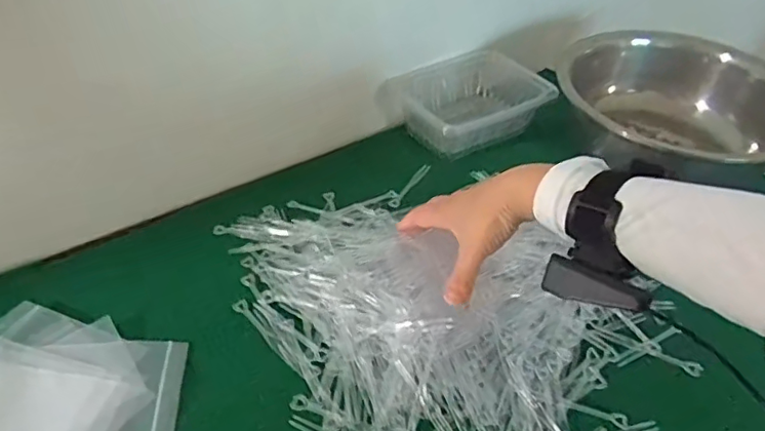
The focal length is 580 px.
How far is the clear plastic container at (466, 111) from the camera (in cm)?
71.8
